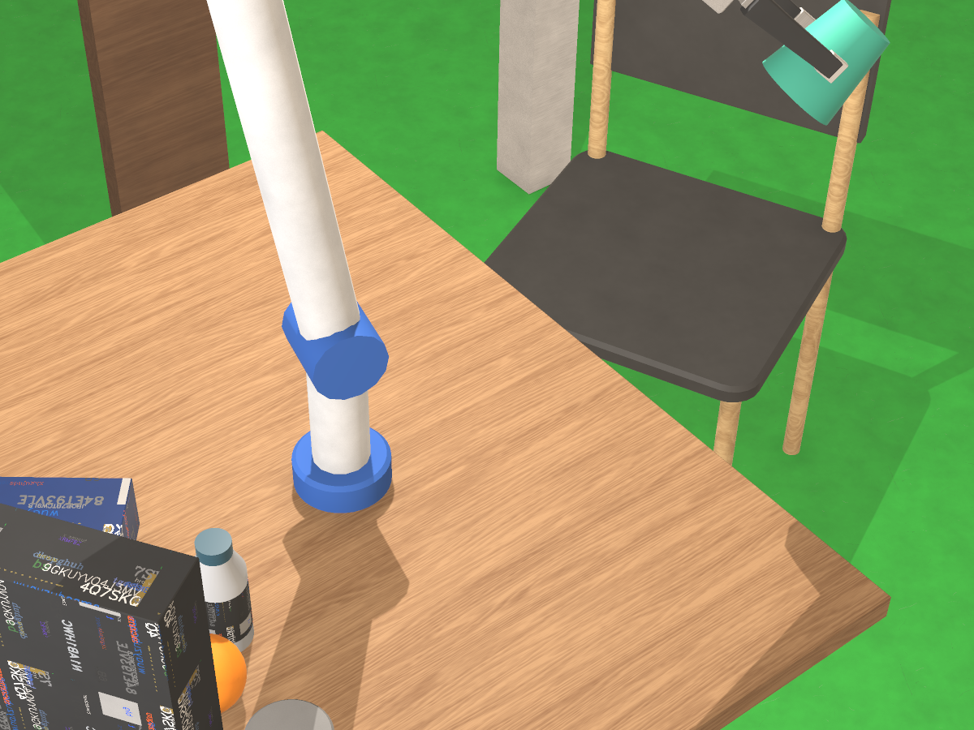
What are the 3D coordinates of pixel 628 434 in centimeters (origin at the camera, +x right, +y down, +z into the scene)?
(13.5, 6.6, 170.0)

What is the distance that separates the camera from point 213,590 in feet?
4.723

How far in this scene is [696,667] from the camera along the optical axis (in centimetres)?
149.3

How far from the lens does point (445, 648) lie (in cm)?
150.5

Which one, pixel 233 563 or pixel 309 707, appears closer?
pixel 309 707

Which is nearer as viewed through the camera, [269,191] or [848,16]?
[269,191]

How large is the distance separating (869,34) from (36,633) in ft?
2.810

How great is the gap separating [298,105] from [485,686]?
50.3 centimetres

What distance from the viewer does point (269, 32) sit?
1.279 meters

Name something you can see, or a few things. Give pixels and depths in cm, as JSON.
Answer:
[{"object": "bottle", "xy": [225, 587], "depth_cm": 144.1}]

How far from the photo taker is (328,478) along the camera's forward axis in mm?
1603

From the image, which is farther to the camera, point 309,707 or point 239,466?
point 239,466

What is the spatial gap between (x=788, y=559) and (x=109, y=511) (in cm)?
59.9

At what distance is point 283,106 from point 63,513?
0.438 metres

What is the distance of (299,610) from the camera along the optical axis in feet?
5.032

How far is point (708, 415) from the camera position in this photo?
2971mm

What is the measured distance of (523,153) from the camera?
3370 millimetres

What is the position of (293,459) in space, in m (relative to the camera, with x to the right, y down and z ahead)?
(-0.177, 0.086, 1.623)
